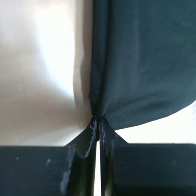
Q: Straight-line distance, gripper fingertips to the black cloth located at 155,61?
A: 8.9 cm
